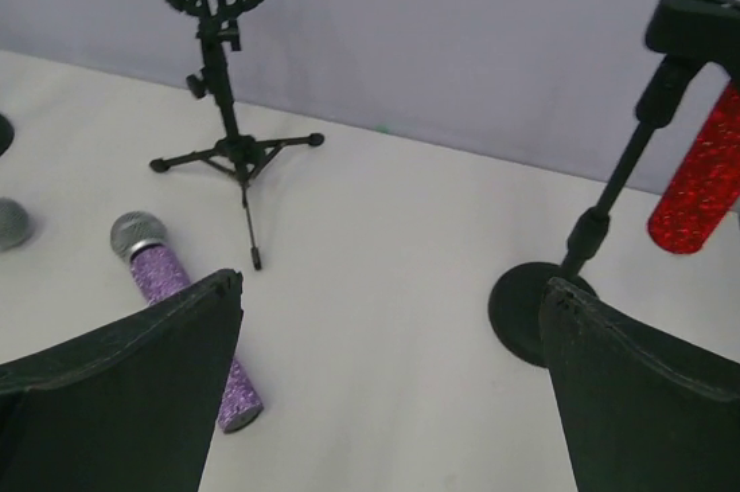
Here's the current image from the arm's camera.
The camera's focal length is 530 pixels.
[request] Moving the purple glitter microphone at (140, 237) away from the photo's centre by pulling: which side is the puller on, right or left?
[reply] left
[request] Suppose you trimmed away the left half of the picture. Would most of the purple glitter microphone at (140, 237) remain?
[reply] no
